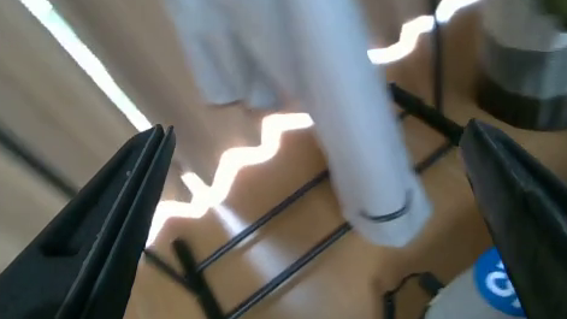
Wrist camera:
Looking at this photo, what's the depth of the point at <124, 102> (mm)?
about 833 millimetres

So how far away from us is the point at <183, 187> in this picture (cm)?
about 106 centimetres

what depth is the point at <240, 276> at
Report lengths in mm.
about 936 millimetres

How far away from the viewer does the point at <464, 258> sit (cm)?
about 83 centimetres

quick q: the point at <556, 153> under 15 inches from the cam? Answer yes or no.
no

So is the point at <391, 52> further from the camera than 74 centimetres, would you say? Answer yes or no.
yes

